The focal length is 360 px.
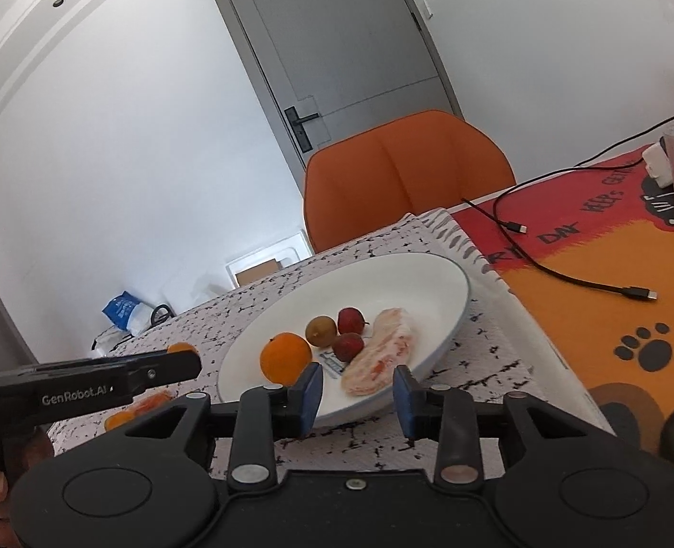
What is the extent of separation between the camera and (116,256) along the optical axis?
185.2 centimetres

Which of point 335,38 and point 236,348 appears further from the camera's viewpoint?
point 335,38

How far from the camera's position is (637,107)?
1.539 feet

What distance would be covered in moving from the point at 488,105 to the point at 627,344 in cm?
135.6

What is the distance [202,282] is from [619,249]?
1.946 meters

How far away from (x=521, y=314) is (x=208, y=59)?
6.062 feet

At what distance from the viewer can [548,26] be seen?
0.611m

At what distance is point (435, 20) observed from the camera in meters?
1.259

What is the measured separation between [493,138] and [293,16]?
1.111 metres

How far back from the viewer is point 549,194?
0.421 m

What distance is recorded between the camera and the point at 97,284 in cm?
191.2

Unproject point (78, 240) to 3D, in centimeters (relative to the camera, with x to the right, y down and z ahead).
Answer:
(-163.1, -22.6, 180.4)

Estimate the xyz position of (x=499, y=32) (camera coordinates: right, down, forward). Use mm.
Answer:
(501, -777, 855)

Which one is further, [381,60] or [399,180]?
[381,60]

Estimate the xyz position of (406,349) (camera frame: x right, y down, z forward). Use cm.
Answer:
(4.6, 5.0, 22.9)

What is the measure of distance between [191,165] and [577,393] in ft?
6.144

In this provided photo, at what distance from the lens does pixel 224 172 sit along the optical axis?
1.691 meters

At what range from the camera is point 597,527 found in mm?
32

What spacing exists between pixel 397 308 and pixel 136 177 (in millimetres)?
1912

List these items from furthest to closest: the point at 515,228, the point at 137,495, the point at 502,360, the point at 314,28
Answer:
the point at 314,28, the point at 515,228, the point at 502,360, the point at 137,495

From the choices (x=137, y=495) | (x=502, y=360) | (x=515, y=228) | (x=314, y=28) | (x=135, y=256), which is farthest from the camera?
(x=135, y=256)

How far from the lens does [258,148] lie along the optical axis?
1650mm

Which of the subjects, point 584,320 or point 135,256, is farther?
point 135,256
